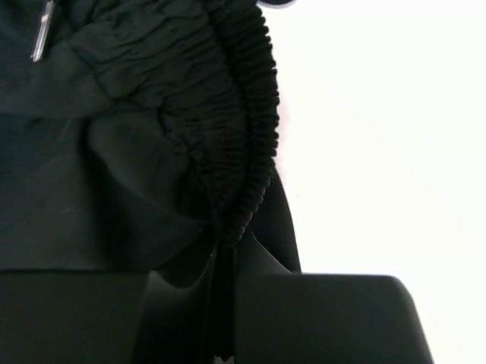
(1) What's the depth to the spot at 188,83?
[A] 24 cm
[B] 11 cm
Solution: [B]
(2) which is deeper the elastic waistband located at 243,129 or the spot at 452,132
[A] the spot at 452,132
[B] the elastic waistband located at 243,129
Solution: [A]
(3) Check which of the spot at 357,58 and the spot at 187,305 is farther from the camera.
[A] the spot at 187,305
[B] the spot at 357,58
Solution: [B]
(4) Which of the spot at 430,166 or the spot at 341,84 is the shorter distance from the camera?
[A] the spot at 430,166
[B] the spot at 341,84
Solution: [B]
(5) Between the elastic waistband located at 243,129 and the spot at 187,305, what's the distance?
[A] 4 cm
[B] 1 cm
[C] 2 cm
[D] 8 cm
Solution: [D]
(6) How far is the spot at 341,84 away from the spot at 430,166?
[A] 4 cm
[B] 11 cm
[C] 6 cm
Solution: [C]
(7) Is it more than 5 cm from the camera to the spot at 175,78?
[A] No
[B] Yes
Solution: [B]
